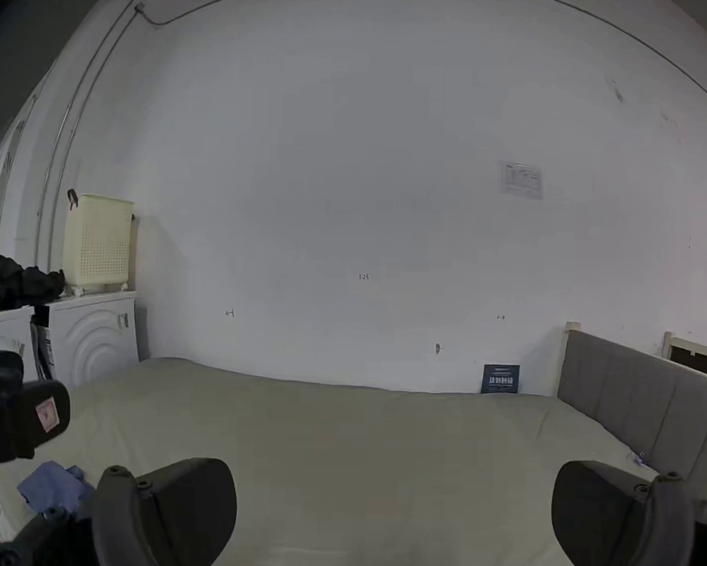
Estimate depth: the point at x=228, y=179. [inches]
Estimated at 51.1 inches.
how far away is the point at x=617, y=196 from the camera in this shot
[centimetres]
100.6 centimetres or so.
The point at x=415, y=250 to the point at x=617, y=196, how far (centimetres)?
Around 114.7 centimetres.
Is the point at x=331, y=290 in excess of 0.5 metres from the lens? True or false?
True.
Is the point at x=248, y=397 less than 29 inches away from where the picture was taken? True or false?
False.
